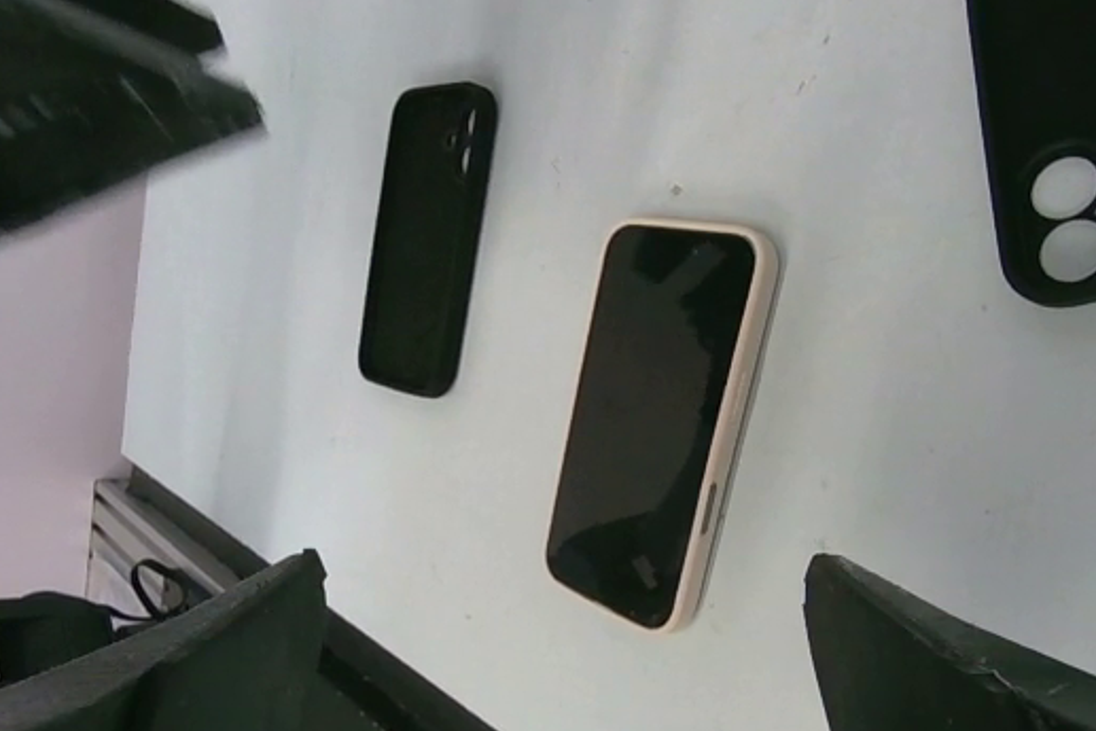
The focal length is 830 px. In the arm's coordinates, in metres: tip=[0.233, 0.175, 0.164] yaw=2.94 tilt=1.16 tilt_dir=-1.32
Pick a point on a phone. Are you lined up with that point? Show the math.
Phone: pixel (658, 420)
Where the gripper would land if lowered vertically: (908, 556)
Offset right in the picture ≈ -0.087 m
Offset up in the picture ≈ 0.050 m
Picture right, in the arm's axes = (cos(yaw), sin(yaw)) = (cos(2.94), sin(2.94)) = (-0.980, 0.200)
Picture up, in the arm's axes = (-sin(yaw), cos(yaw)) = (-0.200, -0.980)
Move = offset right * picture right + offset up * picture up = -0.087 * (-0.980, 0.200) + 0.050 * (-0.200, -0.980) = (0.075, -0.066) m
Goal = tip + move = (0.233, 0.175) + (0.075, -0.066) = (0.308, 0.109) m
Length of the move = sqrt(0.075^2 + (-0.066)^2) = 0.100 m
Lined up (within 0.02 m)? 0.100 >= 0.02, so no
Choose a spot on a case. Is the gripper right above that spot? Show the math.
Case: pixel (429, 240)
Where the gripper would land if lowered vertically: (908, 556)
Offset right in the picture ≈ -0.229 m
Offset up in the picture ≈ 0.156 m
Picture right, in the arm's axes = (cos(yaw), sin(yaw)) = (cos(2.94), sin(2.94)) = (-0.980, 0.200)
Picture up, in the arm's axes = (-sin(yaw), cos(yaw)) = (-0.200, -0.980)
Move = offset right * picture right + offset up * picture up = -0.229 * (-0.980, 0.200) + 0.156 * (-0.200, -0.980) = (0.193, -0.199) m
Goal = tip + move = (0.233, 0.175) + (0.193, -0.199) = (0.426, -0.024) m
Length of the move = sqrt(0.193^2 + (-0.199)^2) = 0.277 m
Lined up (within 0.02 m)? 0.277 >= 0.02, so no
